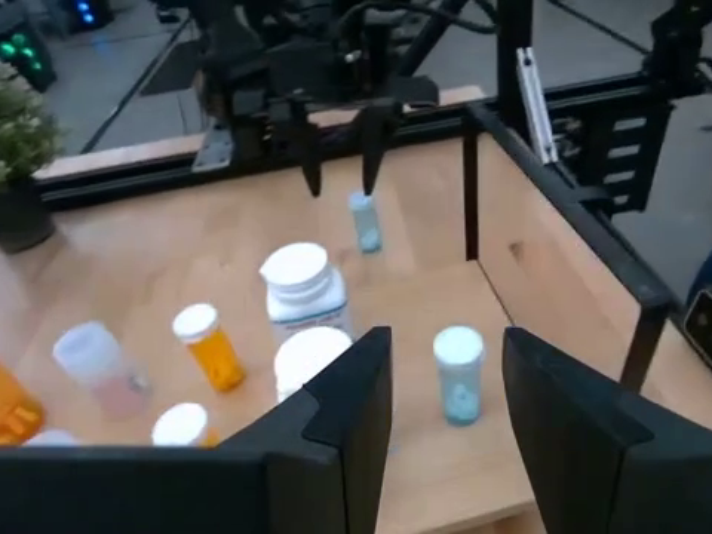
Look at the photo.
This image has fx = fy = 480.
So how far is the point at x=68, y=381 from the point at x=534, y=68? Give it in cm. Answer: About 59.9 cm.
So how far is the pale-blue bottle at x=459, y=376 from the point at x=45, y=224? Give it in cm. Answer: About 59.0 cm.
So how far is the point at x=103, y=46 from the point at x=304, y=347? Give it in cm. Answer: About 592.5 cm.
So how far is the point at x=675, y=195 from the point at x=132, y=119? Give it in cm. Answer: About 324.6 cm.
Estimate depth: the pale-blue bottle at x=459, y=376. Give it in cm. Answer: It's about 24.8 cm away.
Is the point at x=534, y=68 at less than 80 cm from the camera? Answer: yes
